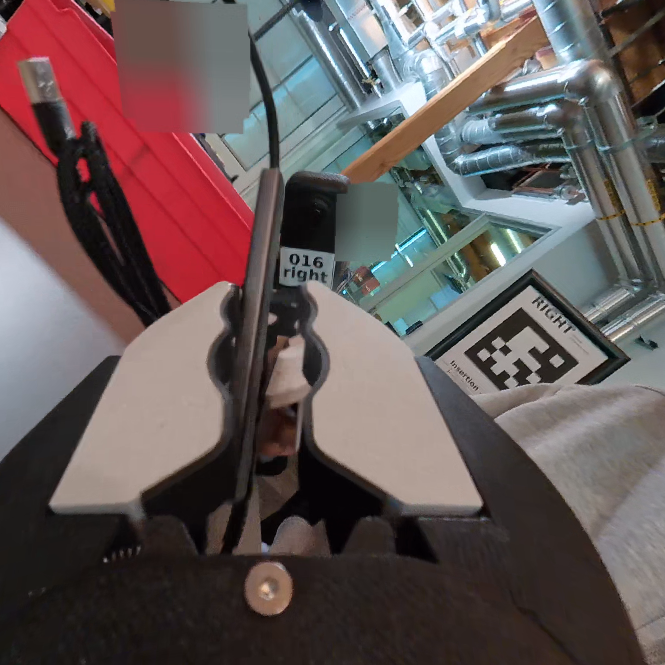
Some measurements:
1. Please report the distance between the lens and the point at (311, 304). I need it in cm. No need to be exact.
12
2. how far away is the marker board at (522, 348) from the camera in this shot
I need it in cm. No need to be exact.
90
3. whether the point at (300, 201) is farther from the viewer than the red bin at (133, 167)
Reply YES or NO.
NO
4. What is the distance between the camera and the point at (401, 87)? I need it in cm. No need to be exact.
445
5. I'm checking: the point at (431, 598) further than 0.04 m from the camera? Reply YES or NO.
YES
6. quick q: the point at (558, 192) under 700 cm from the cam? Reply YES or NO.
YES
